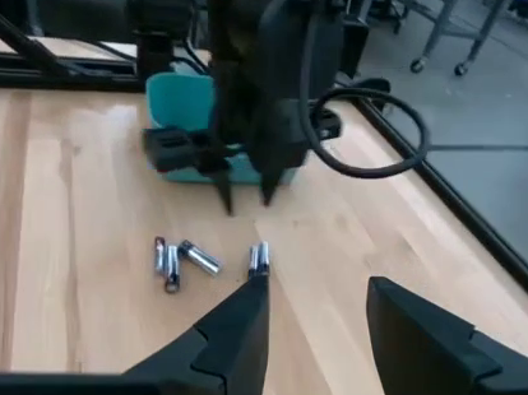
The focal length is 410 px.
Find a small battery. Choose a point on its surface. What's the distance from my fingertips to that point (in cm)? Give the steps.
Where the fingertips would meet: pixel (323, 288), depth ≈ 10.9 cm
Small battery: pixel (193, 252), depth ≈ 41.2 cm
Forward = object depth - fingertip depth = 41.2 - 10.9 = 30.3 cm
Right of the fingertips ≈ -10.0 cm
Down from the fingertips ≈ 1.6 cm
Distance = √(forward² + right² + down²) = √(30.3² + (-10.0)² + 1.6²) = 31.9 cm
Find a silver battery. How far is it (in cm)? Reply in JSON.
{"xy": [158, 240], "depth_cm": 41.5}
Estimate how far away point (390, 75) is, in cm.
346.3
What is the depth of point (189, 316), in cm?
36.8
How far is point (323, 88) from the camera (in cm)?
27.6
